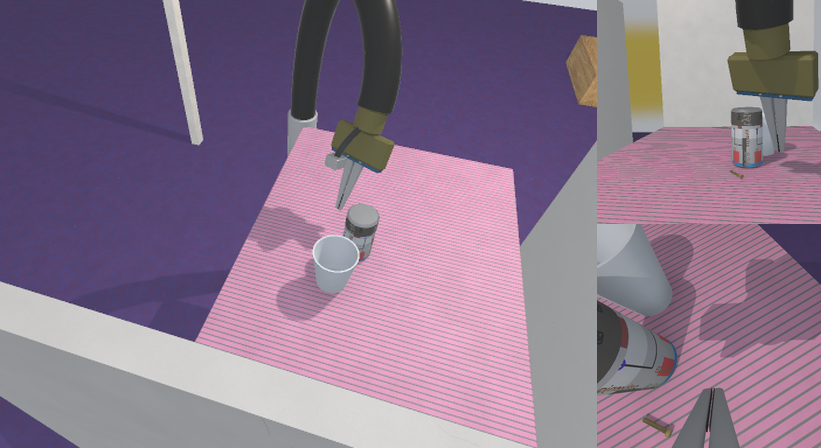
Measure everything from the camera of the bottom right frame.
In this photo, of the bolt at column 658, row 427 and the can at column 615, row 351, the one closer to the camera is the can.
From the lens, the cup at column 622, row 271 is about 12.1cm away.
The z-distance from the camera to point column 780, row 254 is 19.3cm.
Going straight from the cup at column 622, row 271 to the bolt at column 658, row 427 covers 15.7cm.
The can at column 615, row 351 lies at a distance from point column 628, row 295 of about 8.2cm.
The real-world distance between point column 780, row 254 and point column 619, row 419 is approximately 30.6cm.
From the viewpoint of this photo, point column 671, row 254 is 23.4cm away.
